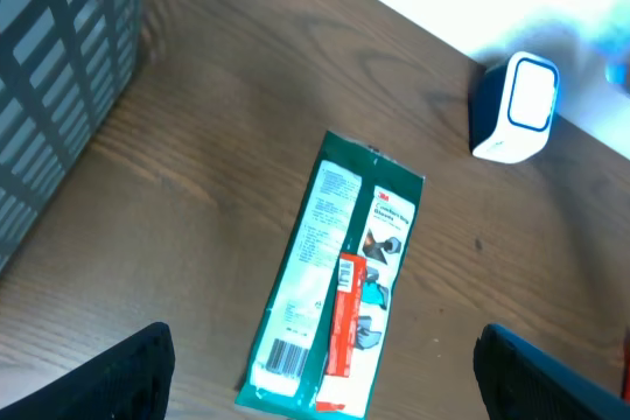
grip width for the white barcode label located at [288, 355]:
36 mm.
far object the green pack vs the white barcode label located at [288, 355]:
The green pack.
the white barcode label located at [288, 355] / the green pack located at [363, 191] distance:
192 mm.
